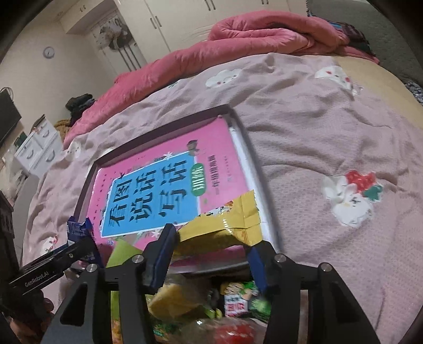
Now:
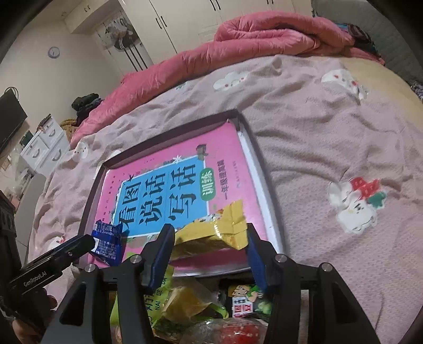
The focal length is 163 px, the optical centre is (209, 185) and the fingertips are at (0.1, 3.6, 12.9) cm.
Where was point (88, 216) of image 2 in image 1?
[79, 215]
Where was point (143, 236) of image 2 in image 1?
[134, 233]
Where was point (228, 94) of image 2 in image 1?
[220, 91]
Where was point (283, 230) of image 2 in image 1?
[276, 224]
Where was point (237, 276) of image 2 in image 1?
[230, 273]
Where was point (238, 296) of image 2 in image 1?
[230, 294]
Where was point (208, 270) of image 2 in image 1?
[199, 267]
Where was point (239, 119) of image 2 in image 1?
[231, 115]
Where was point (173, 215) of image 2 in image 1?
[164, 211]
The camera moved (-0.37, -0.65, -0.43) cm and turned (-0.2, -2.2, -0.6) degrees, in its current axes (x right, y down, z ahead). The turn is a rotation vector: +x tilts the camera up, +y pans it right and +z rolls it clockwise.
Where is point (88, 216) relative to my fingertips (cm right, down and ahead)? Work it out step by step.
Same point in image 1: (79, 215)
Lens distortion: too large to triangulate
Depth ≈ 23.5 cm
Right of the camera ≈ -22.5 cm
Down from the camera ≈ 5.7 cm
Offset = (right, down, depth) - fingertips = (-22.5, 5.7, 23.5) - (0.1, 3.6, 12.9) = (-22.6, 2.1, 10.6) cm
Between the fingers? no
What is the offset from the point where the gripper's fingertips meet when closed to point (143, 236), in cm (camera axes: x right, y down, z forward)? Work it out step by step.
Same point in image 1: (134, 233)
Lens distortion: too large to triangulate
Depth ≈ 19.3 cm
Right of the camera ≈ -8.6 cm
Down from the camera ≈ 6.7 cm
Offset = (right, down, depth) - fingertips = (-8.6, 6.7, 19.3) - (0.1, 3.6, 12.9) = (-8.7, 3.1, 6.4) cm
Between the fingers? no
